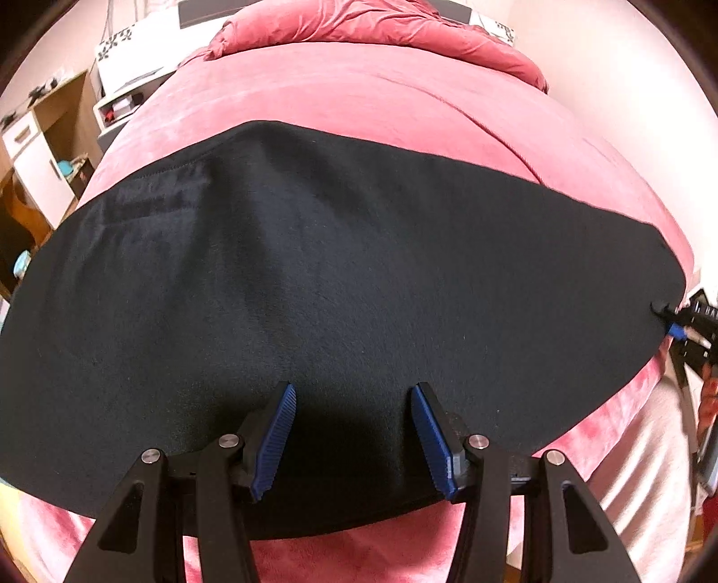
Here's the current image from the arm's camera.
how far away is point <545, 245> from the camera in this shot Answer: 16.8 cm or so.
What depth would a depth sensor at the camera report for point <308, 118>? Answer: I'd estimate 24.9 cm.
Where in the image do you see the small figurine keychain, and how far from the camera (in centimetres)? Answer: There isn't a small figurine keychain in this view.
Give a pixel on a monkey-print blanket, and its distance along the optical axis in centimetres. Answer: I can't spot any monkey-print blanket.
pink bed visible? Answer: yes
